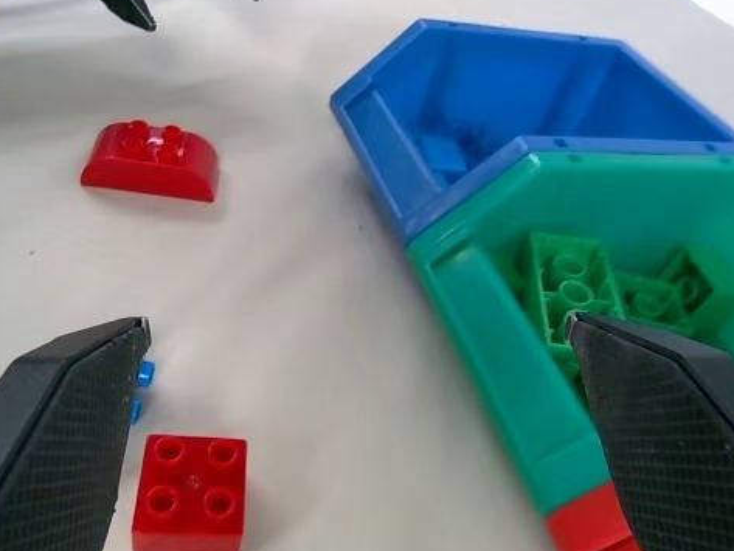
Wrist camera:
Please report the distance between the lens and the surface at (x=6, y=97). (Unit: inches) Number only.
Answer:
12.2
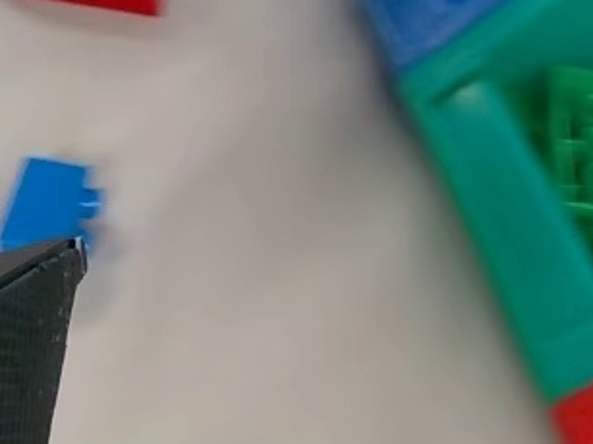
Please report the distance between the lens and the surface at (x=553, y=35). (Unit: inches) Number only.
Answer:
9.7
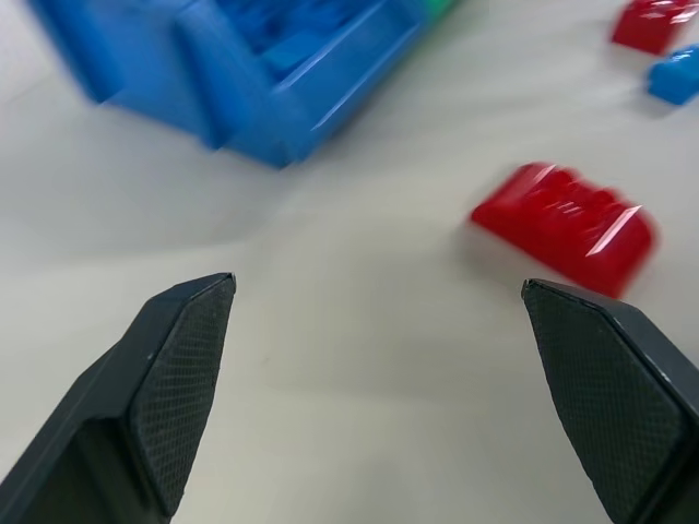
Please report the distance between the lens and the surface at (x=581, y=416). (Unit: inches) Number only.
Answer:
3.0
